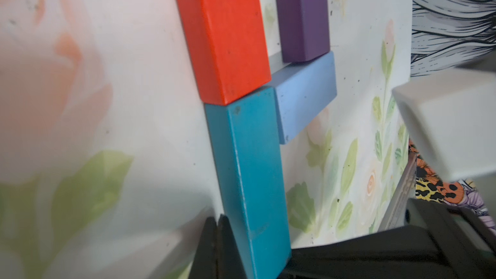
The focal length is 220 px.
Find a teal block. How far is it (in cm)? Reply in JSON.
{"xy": [241, 123], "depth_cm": 8.4}
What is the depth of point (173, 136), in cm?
8.3
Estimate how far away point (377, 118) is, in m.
0.25
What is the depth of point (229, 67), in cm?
7.7
